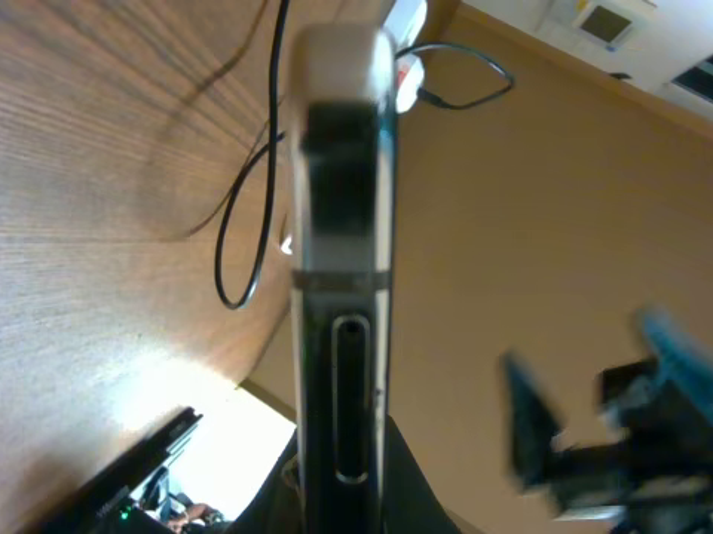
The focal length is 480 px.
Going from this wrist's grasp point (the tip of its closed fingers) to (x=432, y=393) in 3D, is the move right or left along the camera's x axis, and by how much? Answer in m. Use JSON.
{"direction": "right", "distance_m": 0.137}

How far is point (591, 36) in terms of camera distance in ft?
2.482

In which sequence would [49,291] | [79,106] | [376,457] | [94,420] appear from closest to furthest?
[376,457] < [79,106] < [49,291] < [94,420]

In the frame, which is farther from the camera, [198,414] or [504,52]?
[504,52]

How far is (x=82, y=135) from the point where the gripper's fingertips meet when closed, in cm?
16.2

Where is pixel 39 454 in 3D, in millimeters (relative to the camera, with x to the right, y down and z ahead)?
(-193, 114, 290)

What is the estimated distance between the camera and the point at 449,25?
2.849 ft

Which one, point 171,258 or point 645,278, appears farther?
point 645,278

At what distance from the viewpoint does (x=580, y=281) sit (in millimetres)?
833

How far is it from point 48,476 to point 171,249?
174mm

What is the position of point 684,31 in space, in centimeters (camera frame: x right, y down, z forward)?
(44.7, -32.2, 65.2)

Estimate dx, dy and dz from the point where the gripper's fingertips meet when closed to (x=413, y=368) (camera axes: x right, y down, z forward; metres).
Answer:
(0.103, 0.149, 0.774)

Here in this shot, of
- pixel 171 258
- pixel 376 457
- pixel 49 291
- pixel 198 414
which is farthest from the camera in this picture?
pixel 198 414

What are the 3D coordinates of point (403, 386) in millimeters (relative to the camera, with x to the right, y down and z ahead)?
(84, 216, 872)

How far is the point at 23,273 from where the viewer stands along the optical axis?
195 millimetres

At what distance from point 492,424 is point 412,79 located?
0.628 metres

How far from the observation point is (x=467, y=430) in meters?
0.856

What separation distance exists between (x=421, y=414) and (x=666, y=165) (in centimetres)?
60.9

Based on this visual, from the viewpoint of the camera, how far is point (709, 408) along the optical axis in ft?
0.876

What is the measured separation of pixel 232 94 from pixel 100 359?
18.2cm

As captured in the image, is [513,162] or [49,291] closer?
[49,291]

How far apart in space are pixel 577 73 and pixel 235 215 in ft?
2.403

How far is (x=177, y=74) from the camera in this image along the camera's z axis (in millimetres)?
220

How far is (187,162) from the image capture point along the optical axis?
0.889 feet

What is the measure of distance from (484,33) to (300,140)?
3.091 ft

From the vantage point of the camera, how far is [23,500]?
0.301 meters

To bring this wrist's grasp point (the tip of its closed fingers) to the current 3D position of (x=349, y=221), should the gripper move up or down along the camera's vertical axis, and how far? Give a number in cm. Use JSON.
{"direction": "up", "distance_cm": 3.9}
